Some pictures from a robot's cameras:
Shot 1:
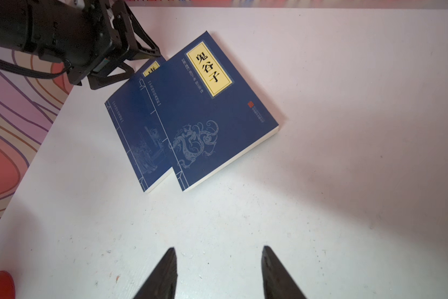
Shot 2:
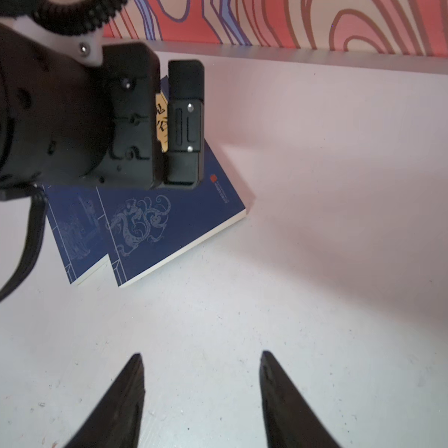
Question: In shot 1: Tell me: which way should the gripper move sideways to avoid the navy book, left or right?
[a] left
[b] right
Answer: [b] right

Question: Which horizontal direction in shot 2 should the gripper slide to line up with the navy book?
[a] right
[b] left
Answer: [b] left

